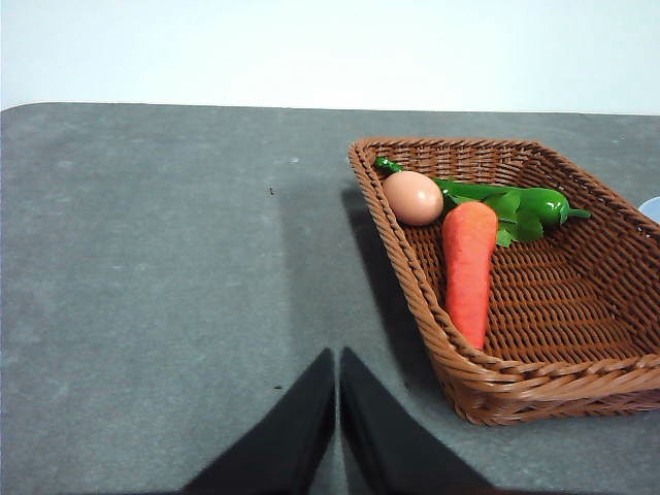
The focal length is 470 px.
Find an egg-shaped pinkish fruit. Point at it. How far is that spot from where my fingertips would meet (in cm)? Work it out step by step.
Where the fingertips would meet: pixel (341, 360), depth ≈ 12.3 cm
Egg-shaped pinkish fruit: pixel (414, 195), depth ≈ 38.9 cm
Forward = object depth - fingertip depth = 38.9 - 12.3 = 26.6 cm
Right of the fingertips ≈ 6.3 cm
Down from the fingertips ≈ -7.4 cm
Distance = √(forward² + right² + down²) = √(26.6² + 6.3² + (-7.4)²) = 28.3 cm
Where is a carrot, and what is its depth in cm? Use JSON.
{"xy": [470, 224], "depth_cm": 33.5}
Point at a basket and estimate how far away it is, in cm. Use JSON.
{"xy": [571, 350], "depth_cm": 29.2}
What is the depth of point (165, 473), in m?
0.223
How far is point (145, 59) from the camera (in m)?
0.660
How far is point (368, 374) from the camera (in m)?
0.103
